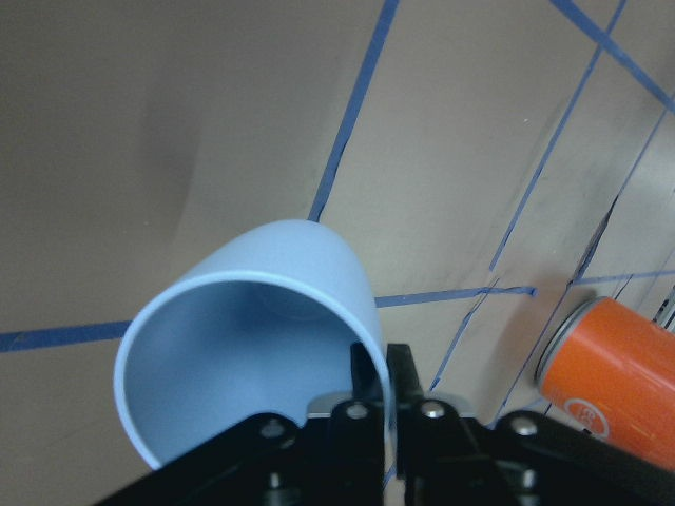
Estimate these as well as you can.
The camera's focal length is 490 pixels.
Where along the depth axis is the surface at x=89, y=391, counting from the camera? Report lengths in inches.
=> Roughly 9.4 inches.
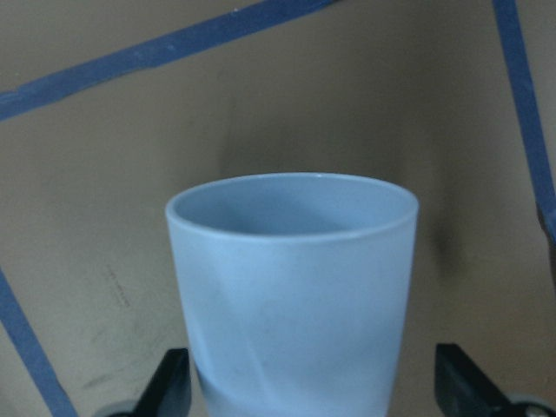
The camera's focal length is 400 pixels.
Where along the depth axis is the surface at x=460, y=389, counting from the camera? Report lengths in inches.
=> Roughly 4.9 inches.
